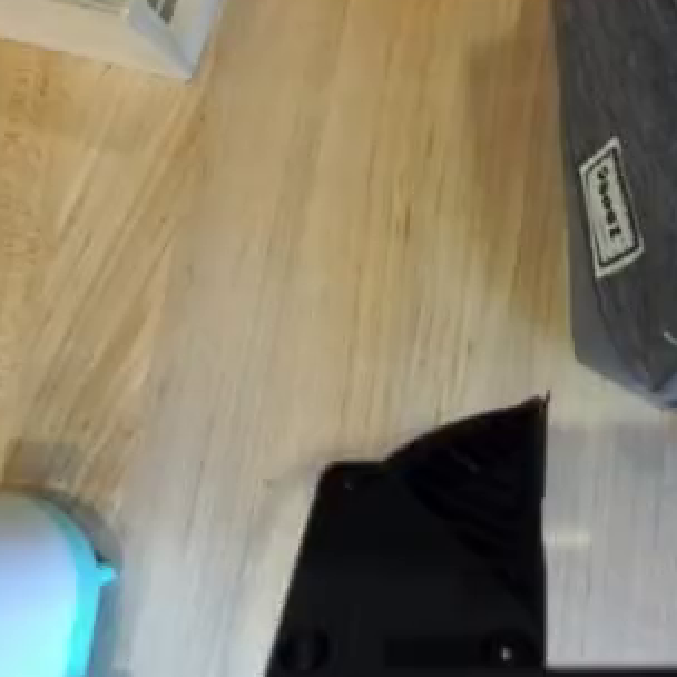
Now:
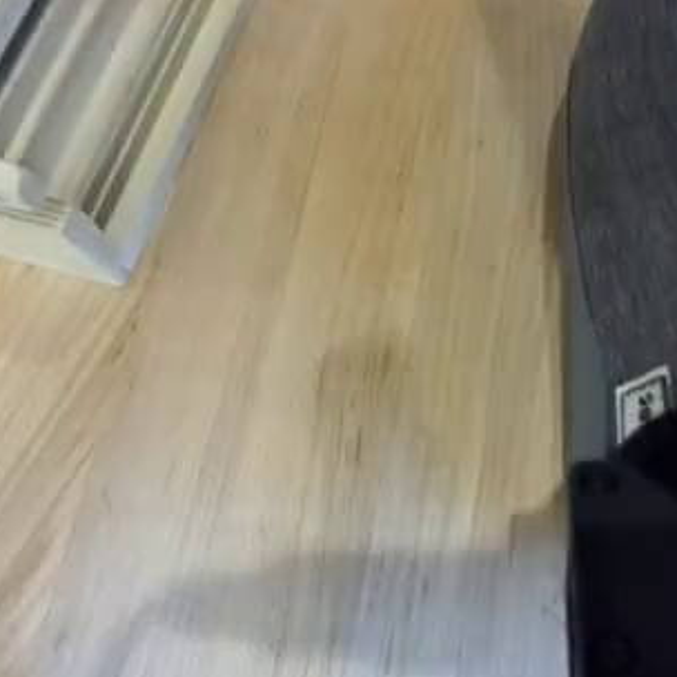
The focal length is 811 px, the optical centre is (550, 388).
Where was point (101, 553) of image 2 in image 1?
[190, 318]
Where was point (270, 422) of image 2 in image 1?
[327, 202]
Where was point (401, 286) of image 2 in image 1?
[443, 70]
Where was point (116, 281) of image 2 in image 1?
[184, 75]
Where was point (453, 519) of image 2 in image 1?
[494, 286]
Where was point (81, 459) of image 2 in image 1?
[167, 238]
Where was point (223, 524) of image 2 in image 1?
[291, 293]
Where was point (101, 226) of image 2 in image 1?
[166, 19]
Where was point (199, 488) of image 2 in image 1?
[268, 262]
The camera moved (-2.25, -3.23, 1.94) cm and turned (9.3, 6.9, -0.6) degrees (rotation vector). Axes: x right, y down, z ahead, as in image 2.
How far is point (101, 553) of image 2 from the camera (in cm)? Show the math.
In image 1: (190, 318)
Lens distortion: small
Corrected for the turn = (190, 318) rotated by (-9.3, -6.9, 0.6) degrees = (66, 445)
Parallax in y = 445 − 553 = -108 px
Pixels from centre = 445 − 388 = 57 px
Depth = (focal length × move down − pixels from centre × move ahead) / parallax = (811 × (-3.23) − 57 × 1.94) / (-108) = (-2619.53 − 110.58) / (-108) = -2730.11 / (-108) = 25.3 cm
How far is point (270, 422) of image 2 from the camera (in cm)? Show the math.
In image 1: (327, 202)
Lens distortion: small
Corrected for the turn = (327, 202) rotated by (-9.3, -6.9, 0.6) degrees = (226, 329)
Parallax in y = 329 − 422 = -93 px
Pixels from centre = 329 − 388 = -59 px
Depth = (focal length × move down − pixels from centre × move ahead) / parallax = (811 × (-3.23) − (-59) × 1.94) / (-93) = (-2619.53 − (-114.46)) / (-93) = -2505.07 / (-93) = 26.9 cm
